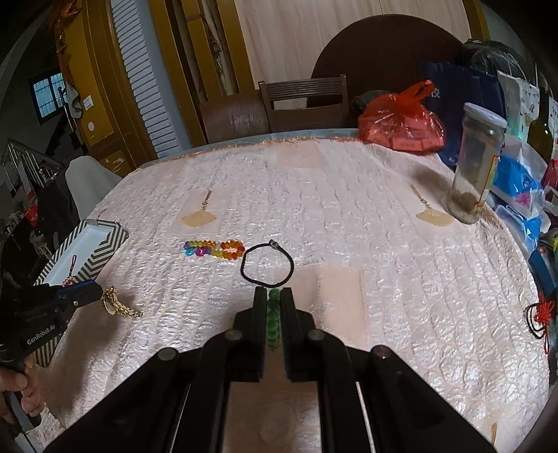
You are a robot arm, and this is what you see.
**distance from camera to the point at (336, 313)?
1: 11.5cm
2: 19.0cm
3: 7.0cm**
2

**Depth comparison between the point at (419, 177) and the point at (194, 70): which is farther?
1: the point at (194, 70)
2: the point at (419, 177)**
1

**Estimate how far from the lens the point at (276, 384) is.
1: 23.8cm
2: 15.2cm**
2

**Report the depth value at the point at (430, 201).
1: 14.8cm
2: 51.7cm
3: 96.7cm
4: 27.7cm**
4

